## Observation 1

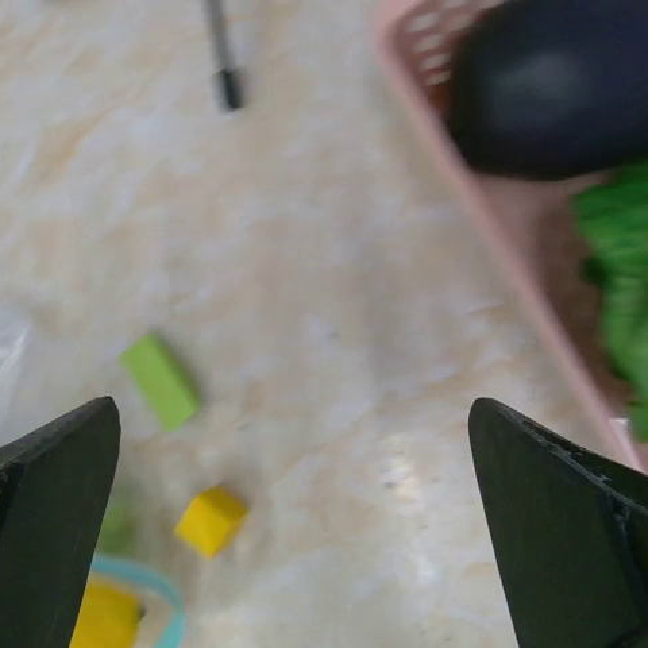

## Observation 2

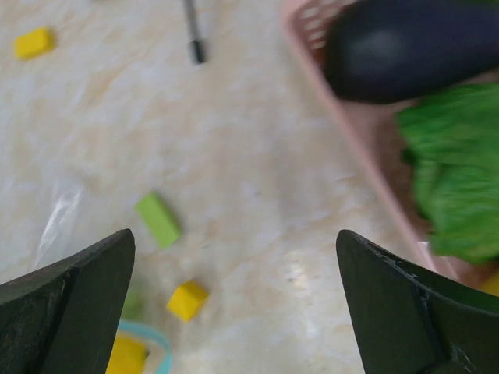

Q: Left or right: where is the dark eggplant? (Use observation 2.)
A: right
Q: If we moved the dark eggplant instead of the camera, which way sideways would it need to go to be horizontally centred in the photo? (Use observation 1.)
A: left
